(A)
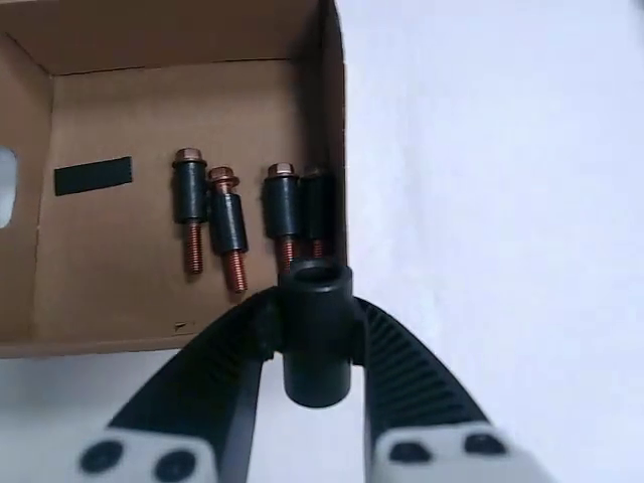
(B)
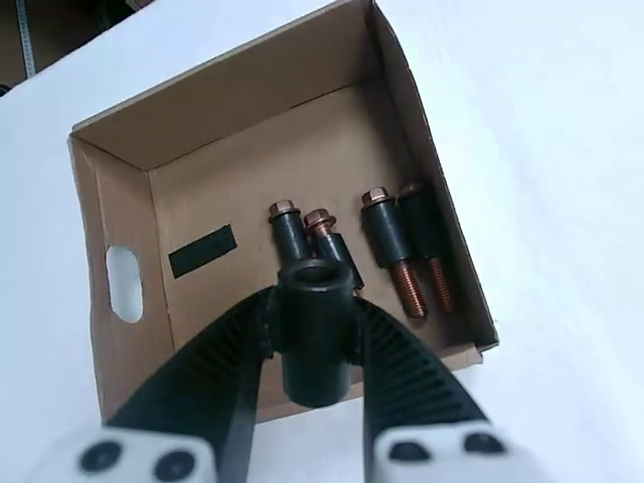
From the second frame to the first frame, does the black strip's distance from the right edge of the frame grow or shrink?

grow

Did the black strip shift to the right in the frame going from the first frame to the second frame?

yes

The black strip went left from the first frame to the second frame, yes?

no

